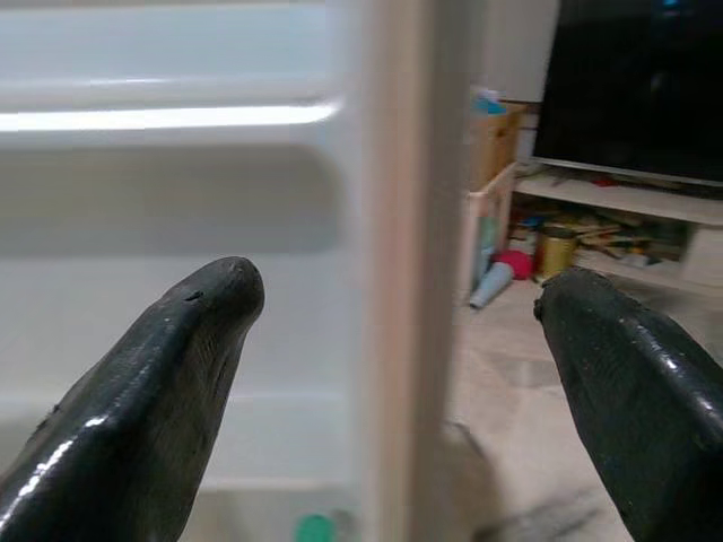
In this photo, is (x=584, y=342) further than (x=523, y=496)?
No

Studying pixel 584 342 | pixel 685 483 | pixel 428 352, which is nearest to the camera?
pixel 685 483

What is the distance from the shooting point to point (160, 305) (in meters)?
0.075

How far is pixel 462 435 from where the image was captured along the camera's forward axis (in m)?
1.048

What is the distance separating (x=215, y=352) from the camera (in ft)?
0.257

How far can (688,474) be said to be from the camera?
59 mm

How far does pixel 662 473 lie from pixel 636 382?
0.042 ft

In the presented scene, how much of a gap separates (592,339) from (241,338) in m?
0.067

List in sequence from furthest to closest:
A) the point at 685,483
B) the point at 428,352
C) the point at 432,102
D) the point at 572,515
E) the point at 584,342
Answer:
the point at 572,515, the point at 428,352, the point at 432,102, the point at 584,342, the point at 685,483

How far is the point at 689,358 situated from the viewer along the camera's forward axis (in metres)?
0.065

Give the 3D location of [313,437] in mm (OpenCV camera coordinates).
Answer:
(-28, 102, 269)

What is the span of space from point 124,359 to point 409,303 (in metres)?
0.232

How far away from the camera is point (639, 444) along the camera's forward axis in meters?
0.068

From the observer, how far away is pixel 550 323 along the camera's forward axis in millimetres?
97

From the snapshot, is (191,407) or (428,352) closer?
(191,407)

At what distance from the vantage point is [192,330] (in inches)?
2.78

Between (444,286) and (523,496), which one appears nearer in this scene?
(444,286)

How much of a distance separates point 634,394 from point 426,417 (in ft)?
0.960

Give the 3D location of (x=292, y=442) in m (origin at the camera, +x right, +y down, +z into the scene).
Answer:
(-0.041, 0.104, 0.269)

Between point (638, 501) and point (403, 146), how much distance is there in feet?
0.607

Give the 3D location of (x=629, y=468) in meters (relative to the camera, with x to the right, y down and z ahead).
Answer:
(0.042, 0.031, 0.070)

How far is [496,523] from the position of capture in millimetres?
882

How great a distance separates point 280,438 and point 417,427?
12.0 centimetres
